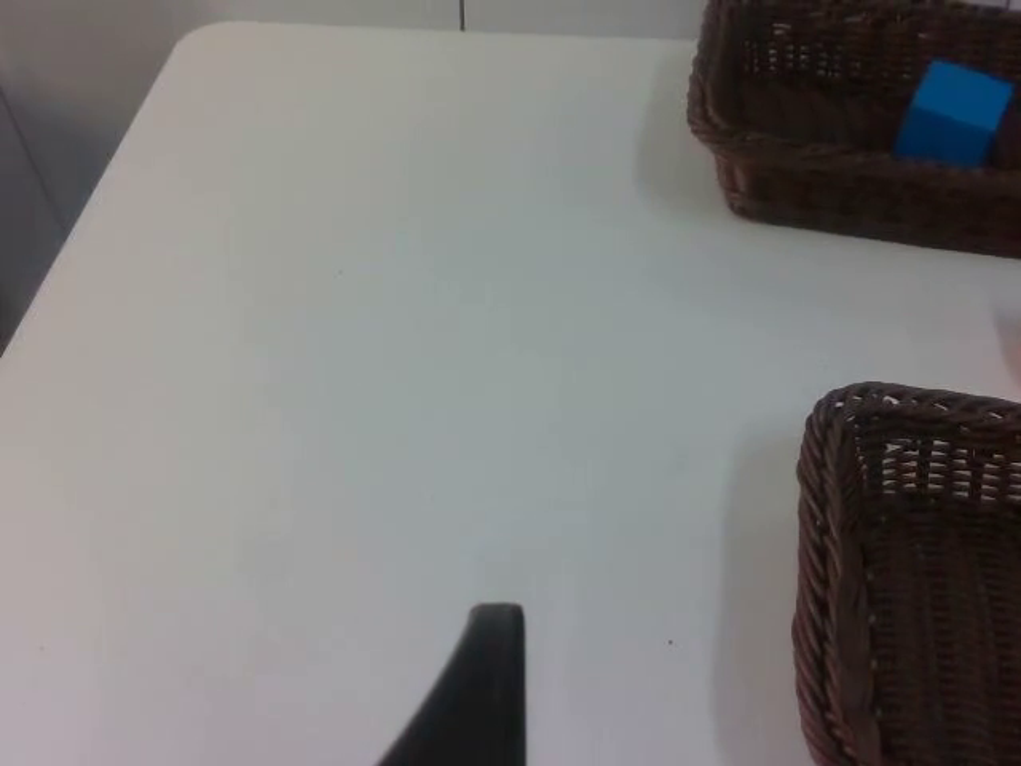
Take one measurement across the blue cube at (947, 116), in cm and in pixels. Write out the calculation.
Physical size ~ 4.8 cm
Edges: (913, 102), (992, 135)
Size in the image = sqrt((992 - 913)**2 + (135 - 102)**2) = 86 px
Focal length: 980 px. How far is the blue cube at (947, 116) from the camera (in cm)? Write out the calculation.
Depth = focal length * physical size / size in the image = 980 * 4.8 / 86 = 54.7 cm
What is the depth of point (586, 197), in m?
0.625
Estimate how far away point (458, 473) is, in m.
0.483
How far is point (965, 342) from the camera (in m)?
0.543
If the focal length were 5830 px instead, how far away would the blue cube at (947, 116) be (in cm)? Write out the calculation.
Depth = focal length * physical size / size in the image = 5830 * 4.8 / 86 = 325.4 cm
